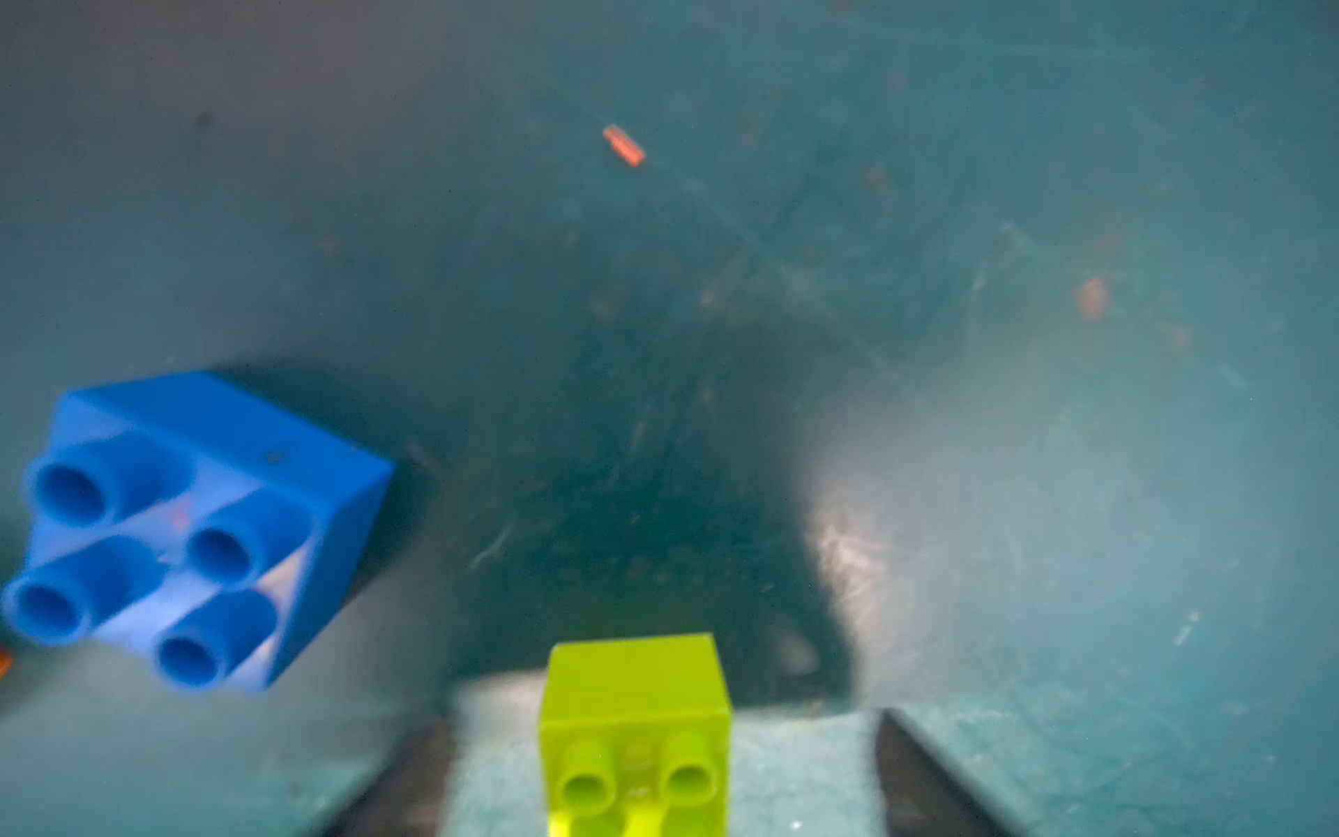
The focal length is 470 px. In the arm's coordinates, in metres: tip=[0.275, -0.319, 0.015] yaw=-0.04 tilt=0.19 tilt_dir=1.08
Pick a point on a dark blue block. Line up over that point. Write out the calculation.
Dark blue block: at (202, 507)
Spot straight below the gripper: (663, 706)
Gap right in the image: about -0.064 m
Gap up in the image: about 0.050 m
Image right, in the arm's axes = (cos(yaw), sin(yaw)) = (cos(-0.04), sin(-0.04)) = (0.999, -0.040)
Image up, in the arm's axes = (-sin(yaw), cos(yaw)) = (0.040, 0.999)
Move = gap right * image right + gap up * image up = -0.064 * (0.999, -0.040) + 0.050 * (0.040, 0.999) = (-0.062, 0.053) m
New position = tip + move = (0.275, -0.319) + (-0.062, 0.053) = (0.213, -0.266) m
Length of the move = sqrt((-0.062)^2 + 0.053^2) = 0.082 m
Lined up before the move (within 0.02 m)? 0.082 >= 0.02, so no
